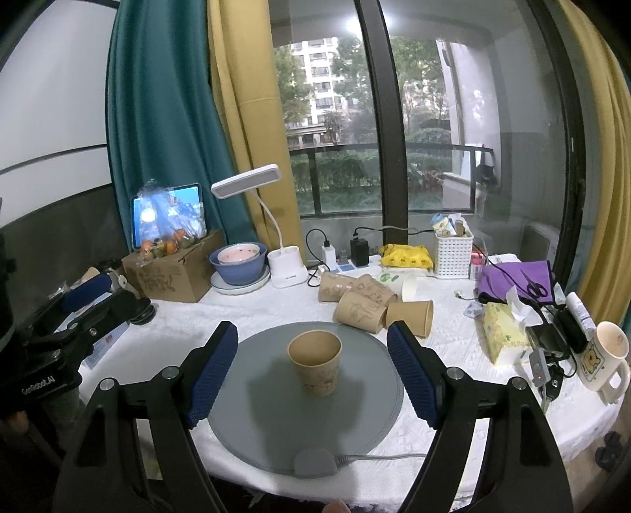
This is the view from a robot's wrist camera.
**Which object, the surface at (414,421) or the surface at (266,345), has more distance to the camera?**
surface at (266,345)

**Please report how much more distance separates the camera from the surface at (114,209) than from the surface at (348,429). (Unit: millimeters) A rough figure will do.**
301

**Find the distance between the surface at (278,67) and the camera. (Unit: millimeters) A rough figure will do.**
586

**need distance the surface at (266,345) to the surface at (114,209)
(Unit: millimeters) A rough figure will do.**
631

**What's the range from the camera to the surface at (171,297)? (Unit: millimeters) A rough figure will do.**
604

**Straight-line distance, the surface at (287,373) to the surface at (414,421)? (Unit: millimeters) A rough figure will do.**
217

